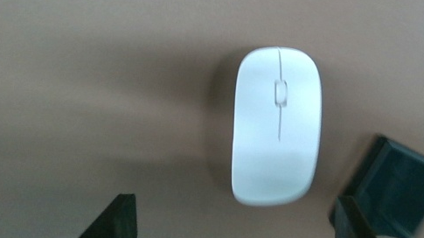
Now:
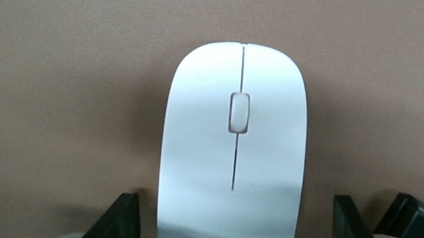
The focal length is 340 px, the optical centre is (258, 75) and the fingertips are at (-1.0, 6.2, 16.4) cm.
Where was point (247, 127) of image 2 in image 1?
[286, 102]
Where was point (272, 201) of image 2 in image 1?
[302, 147]
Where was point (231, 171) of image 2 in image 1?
[277, 129]
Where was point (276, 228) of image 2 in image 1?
[304, 163]
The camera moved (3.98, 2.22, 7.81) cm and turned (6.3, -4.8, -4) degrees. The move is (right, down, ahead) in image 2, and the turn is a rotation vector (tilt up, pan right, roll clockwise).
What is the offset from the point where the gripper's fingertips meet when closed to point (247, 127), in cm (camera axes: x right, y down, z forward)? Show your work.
Same point in image 1: (286, 102)
Lens distortion: small
Corrected for the turn = (286, 102) rotated by (-6.3, 4.8, 4) degrees = (312, 144)
Disparity in x = 312 − 247 = 65 px
Pixels from centre = 312 − 258 = 54 px
Depth = (focal length × move right − pixels from centre × move ahead) ÷ disparity = (340 × 3.98 − 54 × 7.81) ÷ 65 = (1353.2 − 421.74) ÷ 65 = 931.46 ÷ 65 = 14.3 cm
Right of the camera = (x − centre x) × depth ÷ focal length = (247 − 258) × 14.3 ÷ 340 = -0.5 cm
Down from the camera = (y − centre y) × depth ÷ focal length = (127 − 75) × 14.3 ÷ 340 = 2.2 cm
Offset = (right, down, depth) − fingertips = (-0.5, 2.2, 14.3) − (-1.0, 6.2, 16.4) = (0.5, -4.0, -2.1) cm
Would closing now pinch that exact spot? no
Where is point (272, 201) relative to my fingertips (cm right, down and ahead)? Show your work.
Same point in image 1: (302, 147)
Lens distortion: small
Corrected for the turn = (302, 147) rotated by (-6.3, 4.8, 4) degrees = (326, 193)
Disparity in x = 326 − 272 = 54 px
Pixels from centre = 326 − 258 = 68 px
Depth = (focal length × move right − pixels from centre × move ahead) ÷ disparity = (340 × 3.98 − 68 × 7.81) ÷ 54 = (1353.2 − 531.08) ÷ 54 = 822.12 ÷ 54 = 15.2 cm
Right of the camera = (x − centre x) × depth ÷ focal length = (272 − 258) × 15.2 ÷ 340 = 0.6 cm
Down from the camera = (y − centre y) × depth ÷ focal length = (201 − 75) × 15.2 ÷ 340 = 5.6 cm
Offset = (right, down, depth) − fingertips = (0.6, 5.6, 15.2) − (-1.0, 6.2, 16.4) = (1.6, -0.6, -1.2) cm
Would closing now pinch that exact spot? yes
